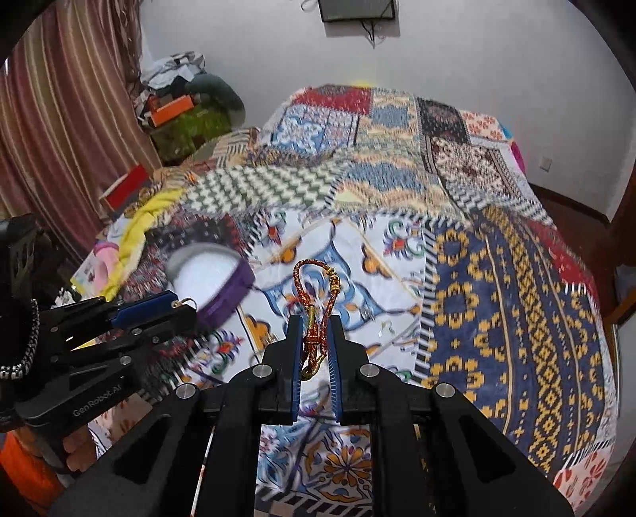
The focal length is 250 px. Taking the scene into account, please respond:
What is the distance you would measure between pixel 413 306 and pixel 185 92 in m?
1.702

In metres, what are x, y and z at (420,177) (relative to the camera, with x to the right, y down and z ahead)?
(0.188, -0.146, 0.372)

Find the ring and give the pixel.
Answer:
(187,303)

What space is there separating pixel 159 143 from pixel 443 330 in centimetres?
192.2

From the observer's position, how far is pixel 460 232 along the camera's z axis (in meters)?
0.221

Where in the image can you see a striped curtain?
[59,119]

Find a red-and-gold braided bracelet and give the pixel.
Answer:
(315,294)

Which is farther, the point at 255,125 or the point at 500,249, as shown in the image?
the point at 255,125

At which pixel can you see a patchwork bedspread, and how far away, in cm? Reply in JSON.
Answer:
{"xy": [497, 278], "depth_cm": 16.1}

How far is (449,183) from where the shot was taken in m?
0.399

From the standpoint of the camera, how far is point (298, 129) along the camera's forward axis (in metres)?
0.571

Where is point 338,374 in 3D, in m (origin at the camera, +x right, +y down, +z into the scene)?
(0.010, 0.039, 0.080)

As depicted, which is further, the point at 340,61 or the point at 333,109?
the point at 340,61

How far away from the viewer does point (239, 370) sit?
0.191 m

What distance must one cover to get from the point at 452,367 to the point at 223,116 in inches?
75.60

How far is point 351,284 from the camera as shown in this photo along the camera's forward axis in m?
0.229

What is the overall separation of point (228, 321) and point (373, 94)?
2.542 feet

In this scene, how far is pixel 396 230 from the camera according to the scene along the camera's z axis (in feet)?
0.785

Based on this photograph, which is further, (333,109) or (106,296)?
(333,109)

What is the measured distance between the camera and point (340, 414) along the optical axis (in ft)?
0.215

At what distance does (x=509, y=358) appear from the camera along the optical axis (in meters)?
0.111
